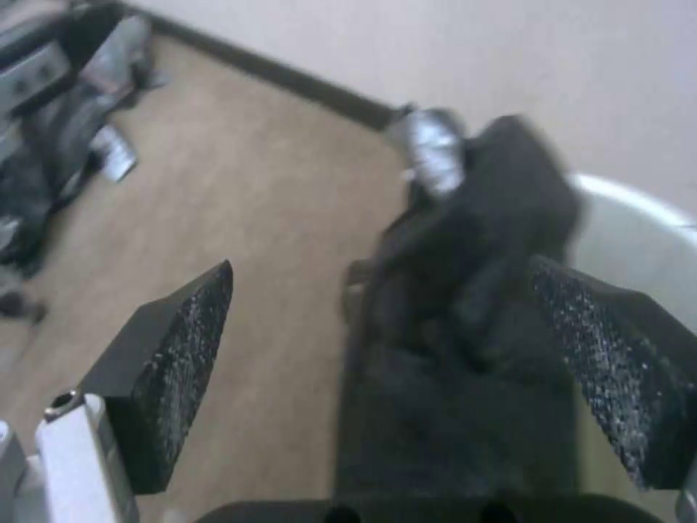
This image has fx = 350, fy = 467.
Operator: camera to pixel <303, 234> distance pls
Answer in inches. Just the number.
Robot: 25
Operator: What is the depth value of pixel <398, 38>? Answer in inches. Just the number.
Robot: 22
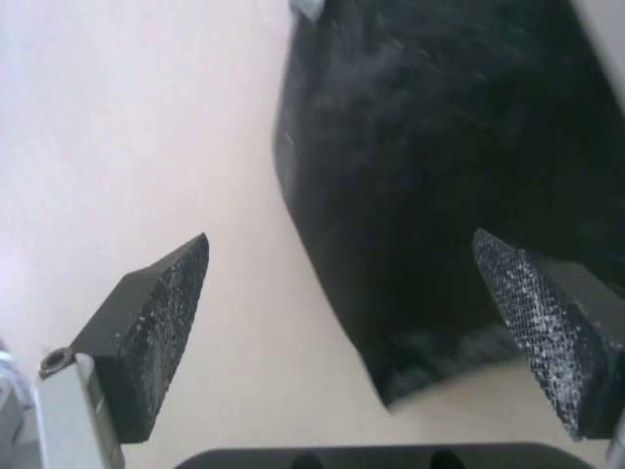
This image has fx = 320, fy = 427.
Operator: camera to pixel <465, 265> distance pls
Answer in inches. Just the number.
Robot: 12
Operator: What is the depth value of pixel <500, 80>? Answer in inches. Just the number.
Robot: 10
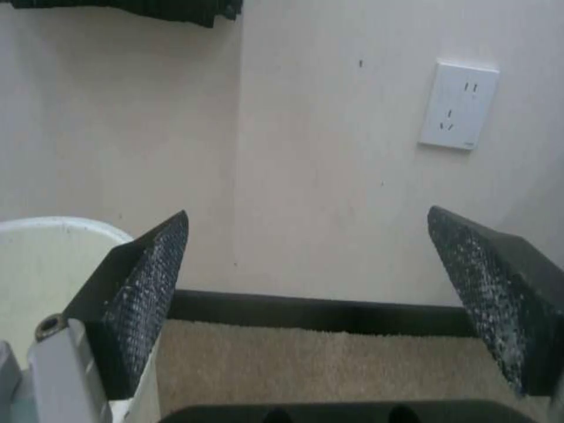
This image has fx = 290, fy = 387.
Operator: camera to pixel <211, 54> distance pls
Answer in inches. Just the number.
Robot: 15
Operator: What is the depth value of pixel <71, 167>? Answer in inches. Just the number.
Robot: 18
